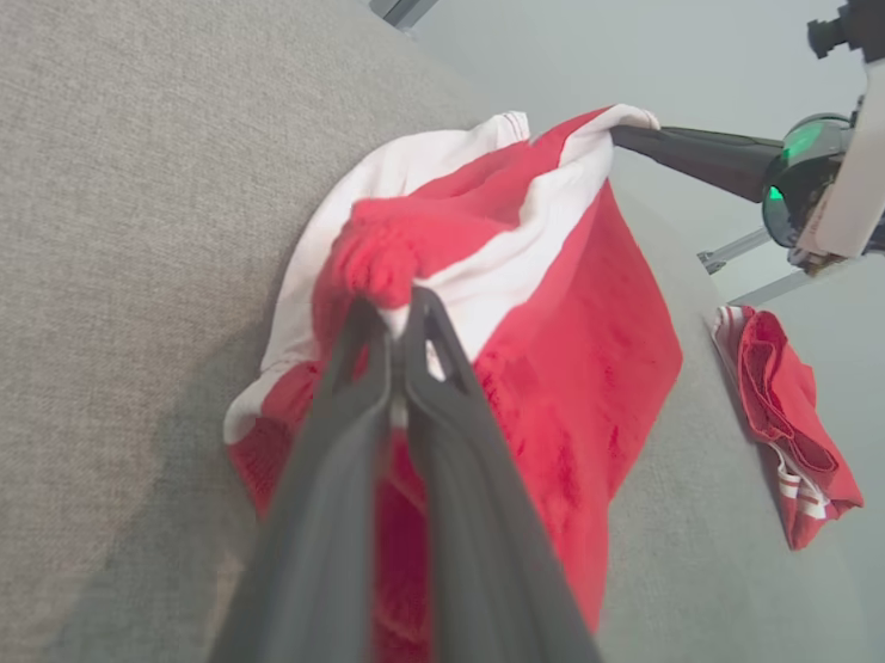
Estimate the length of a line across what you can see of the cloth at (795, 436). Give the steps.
Actual size ~ 16.8 cm
Edges: (749, 307), (826, 523)
Size in the image = sqrt((826 - 749)**2 + (523 - 307)**2) = 229 px
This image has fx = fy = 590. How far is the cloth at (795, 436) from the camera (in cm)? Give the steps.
Distance = focal length * actual size / size in the image = 590 * 16.8 / 229 = 43.3 cm
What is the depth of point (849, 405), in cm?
115.5
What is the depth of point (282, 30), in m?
0.269
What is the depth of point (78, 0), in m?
0.189
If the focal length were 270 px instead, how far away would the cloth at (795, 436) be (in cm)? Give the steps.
Distance = focal length * actual size / size in the image = 270 * 16.8 / 229 = 19.8 cm
